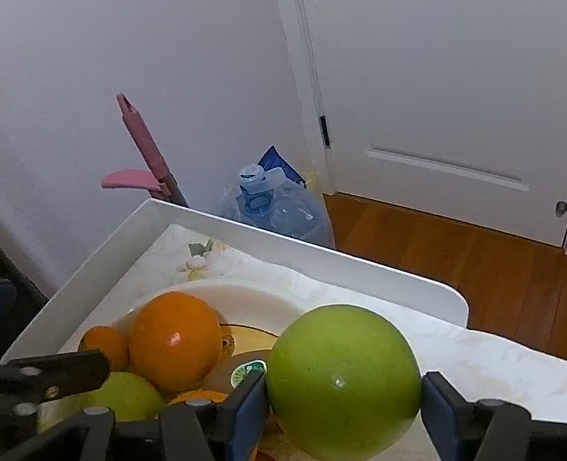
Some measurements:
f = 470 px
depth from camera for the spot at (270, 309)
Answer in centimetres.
29 centimetres
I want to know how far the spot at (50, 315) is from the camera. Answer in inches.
13 inches
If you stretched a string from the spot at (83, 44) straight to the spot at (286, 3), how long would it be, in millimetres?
601 millimetres
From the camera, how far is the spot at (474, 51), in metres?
0.97 metres
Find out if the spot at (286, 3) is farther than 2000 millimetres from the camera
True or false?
false
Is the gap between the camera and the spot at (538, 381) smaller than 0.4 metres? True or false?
true
